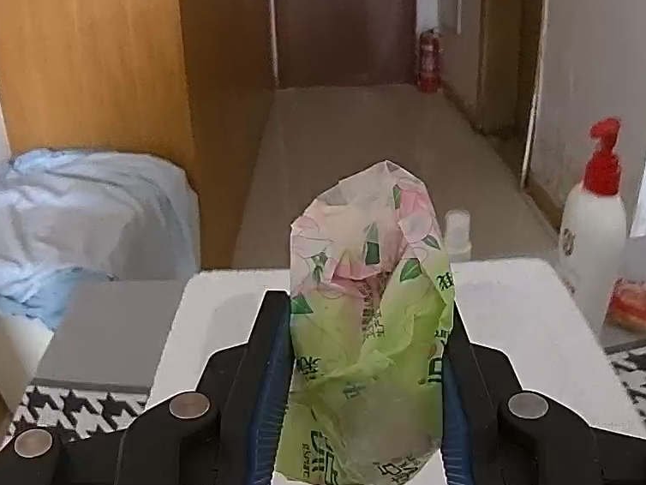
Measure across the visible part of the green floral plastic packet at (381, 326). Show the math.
True span ≈ 3.4 cm
Edge pixels: (291, 321), (449, 331)
Span in the image = √((449 - 291)² + (331 - 321)²) = 158 px
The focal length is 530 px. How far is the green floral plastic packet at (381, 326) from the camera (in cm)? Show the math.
Depth = focal length · true span / span in the image = 530 · 3.4 / 158 = 11.4 cm
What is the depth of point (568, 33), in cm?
179.2
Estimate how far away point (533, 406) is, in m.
0.077
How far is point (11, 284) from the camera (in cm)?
90.7
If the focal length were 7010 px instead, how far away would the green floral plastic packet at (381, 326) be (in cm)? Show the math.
Depth = focal length · true span / span in the image = 7010 · 3.4 / 158 = 150.8 cm
